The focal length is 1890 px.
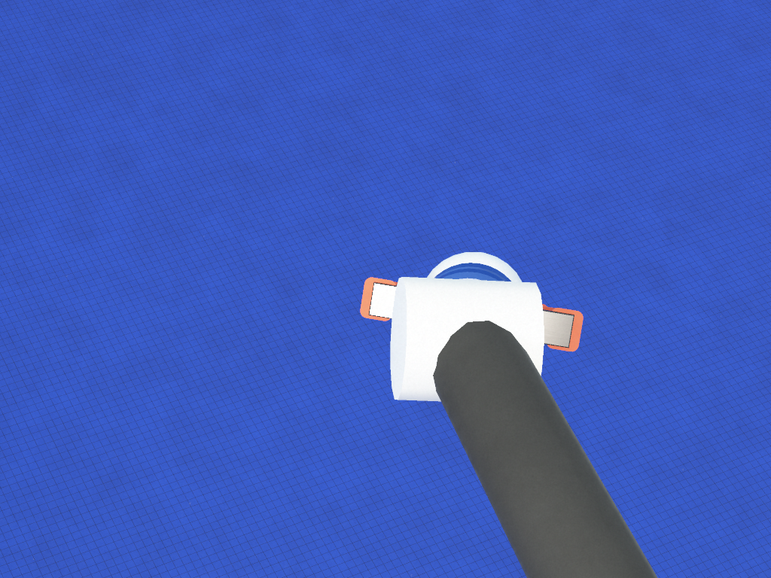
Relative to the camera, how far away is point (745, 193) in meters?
2.713

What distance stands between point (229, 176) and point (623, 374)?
0.609 m

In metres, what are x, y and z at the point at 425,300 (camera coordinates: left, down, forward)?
(-0.018, 0.005, 0.833)

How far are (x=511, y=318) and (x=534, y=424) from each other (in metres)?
0.082

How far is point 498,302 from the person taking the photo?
2.748 ft

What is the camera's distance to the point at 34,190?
255.0 centimetres

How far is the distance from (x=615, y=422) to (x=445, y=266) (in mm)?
1360

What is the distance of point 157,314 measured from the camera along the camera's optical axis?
95.66 inches

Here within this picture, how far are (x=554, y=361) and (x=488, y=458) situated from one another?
67.05 inches

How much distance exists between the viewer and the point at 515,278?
1.079 metres

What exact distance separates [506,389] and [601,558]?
114mm

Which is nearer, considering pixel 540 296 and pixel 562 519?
pixel 562 519

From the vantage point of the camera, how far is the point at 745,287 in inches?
101.86

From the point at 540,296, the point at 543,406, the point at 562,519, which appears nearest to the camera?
the point at 562,519

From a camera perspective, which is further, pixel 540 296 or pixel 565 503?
pixel 540 296

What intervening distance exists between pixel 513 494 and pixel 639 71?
2.193 m

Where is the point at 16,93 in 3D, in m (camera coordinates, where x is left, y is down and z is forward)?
(0.521, -0.276, 2.671)

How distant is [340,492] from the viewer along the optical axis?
2.277m

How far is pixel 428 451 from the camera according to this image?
233.4 centimetres

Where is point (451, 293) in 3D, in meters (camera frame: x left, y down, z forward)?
(-0.029, 0.002, 0.838)

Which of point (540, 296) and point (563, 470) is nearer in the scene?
point (563, 470)

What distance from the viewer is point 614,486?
2332 millimetres

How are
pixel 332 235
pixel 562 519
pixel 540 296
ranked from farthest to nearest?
pixel 332 235 > pixel 540 296 > pixel 562 519
